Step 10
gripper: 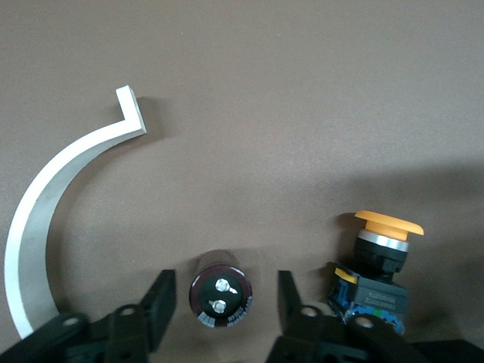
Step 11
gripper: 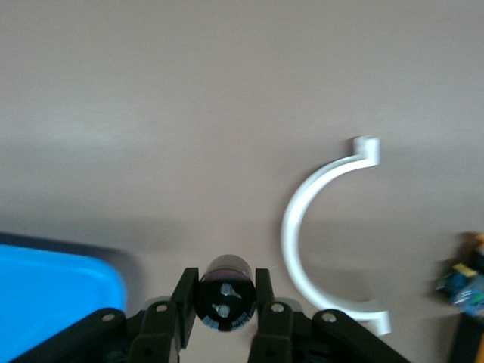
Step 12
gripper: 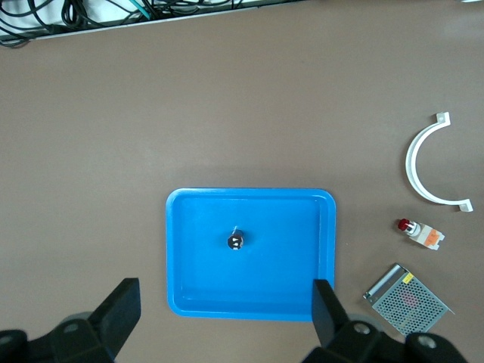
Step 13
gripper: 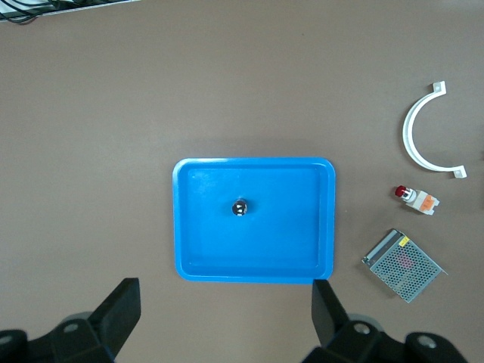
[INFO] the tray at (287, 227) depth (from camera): 635 millimetres.
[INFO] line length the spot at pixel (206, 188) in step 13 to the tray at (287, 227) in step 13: 194 millimetres.
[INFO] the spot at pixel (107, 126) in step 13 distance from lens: 643 millimetres.
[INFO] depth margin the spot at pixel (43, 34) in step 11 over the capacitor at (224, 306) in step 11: 135 millimetres.
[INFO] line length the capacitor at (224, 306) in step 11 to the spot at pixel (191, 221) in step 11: 167 millimetres.
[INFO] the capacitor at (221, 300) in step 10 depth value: 135 millimetres.
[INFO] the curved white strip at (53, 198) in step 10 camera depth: 163 millimetres.
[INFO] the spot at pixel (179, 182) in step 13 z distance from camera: 618 millimetres.
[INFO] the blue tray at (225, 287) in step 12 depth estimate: 617 millimetres.
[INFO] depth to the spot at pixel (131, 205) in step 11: 293 millimetres.
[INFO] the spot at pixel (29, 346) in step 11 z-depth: 308 millimetres.
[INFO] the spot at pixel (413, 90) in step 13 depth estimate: 596 millimetres.
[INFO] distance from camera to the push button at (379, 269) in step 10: 171 millimetres.
